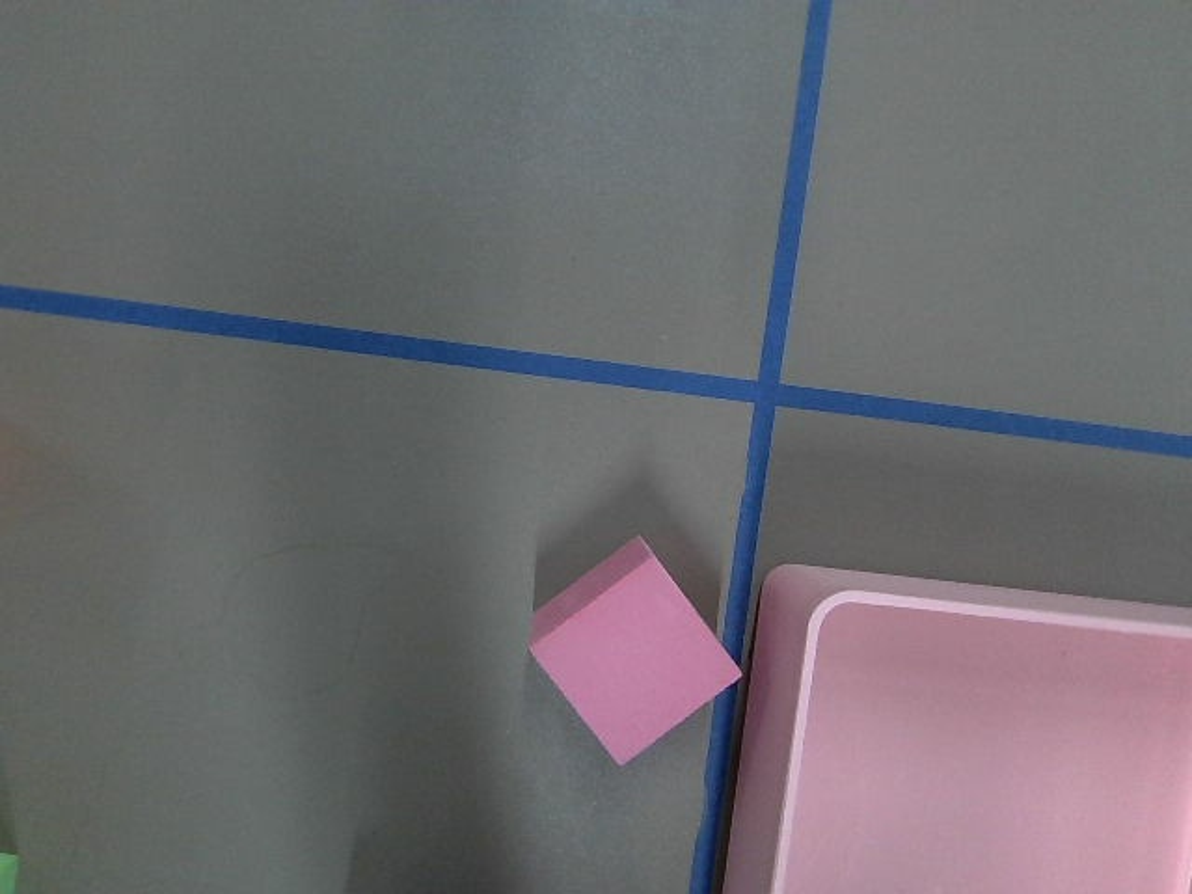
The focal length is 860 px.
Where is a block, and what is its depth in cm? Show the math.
Position in the image: (623, 643)
Endpoints: (567, 697), (690, 604)
Size in the image = sqrt((690 - 567)**2 + (697 - 604)**2) = 154 px
True size ~ 6.0 cm
Depth = focal length * true size / size in the image = 860 * 6.0 / 154 = 33.5 cm
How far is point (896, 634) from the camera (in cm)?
39.8
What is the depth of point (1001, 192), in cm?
39.0
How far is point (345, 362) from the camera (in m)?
0.383
